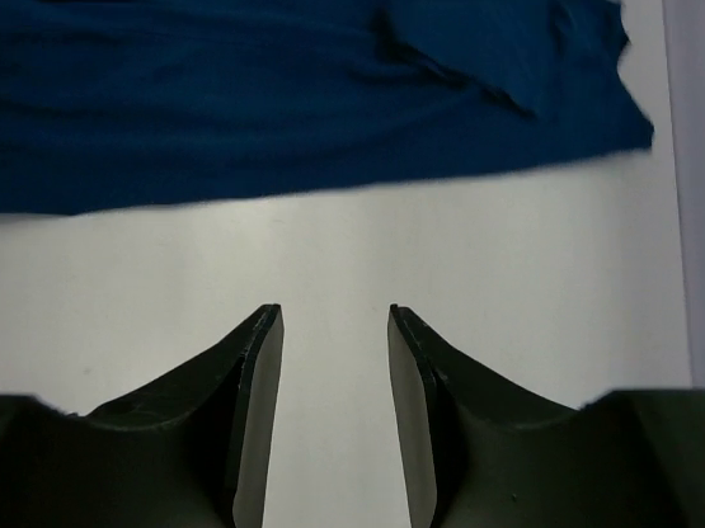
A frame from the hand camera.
**Question:** Give me the depth of point <572, 253>. Report lengths in metres. Format: JSON
**Answer:** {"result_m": 0.470}

**Question:** Which has the larger distance to the camera, point <459, 387> or point <50, 112>? Format: JSON
**Answer:** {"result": "point <50, 112>"}

**Question:** Less than 0.24 meters between the lens and point <581, 138>? Format: JSON
**Answer:** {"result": false}

**Question:** Camera distance of point <402, 33> in metres? Format: JSON
**Answer:** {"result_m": 0.375}

